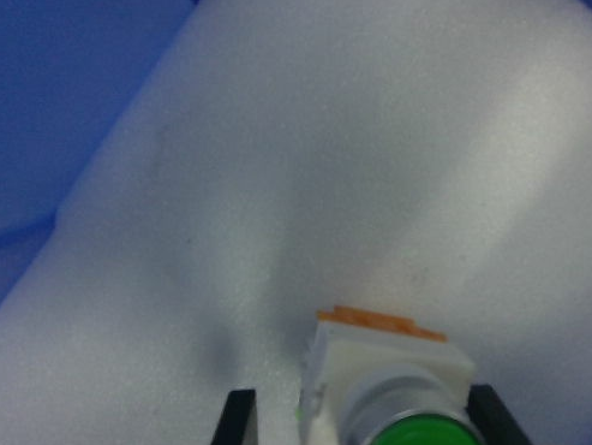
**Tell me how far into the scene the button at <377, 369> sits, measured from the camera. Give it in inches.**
6 in, roughly.

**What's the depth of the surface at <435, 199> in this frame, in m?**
Looks like 0.19 m.

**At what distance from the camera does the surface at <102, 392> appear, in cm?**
21 cm, roughly.

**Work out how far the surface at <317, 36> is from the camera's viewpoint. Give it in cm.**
Depth: 18 cm.

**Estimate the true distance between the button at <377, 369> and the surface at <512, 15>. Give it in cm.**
Looks like 13 cm.

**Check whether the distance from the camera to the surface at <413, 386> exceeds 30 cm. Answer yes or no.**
no

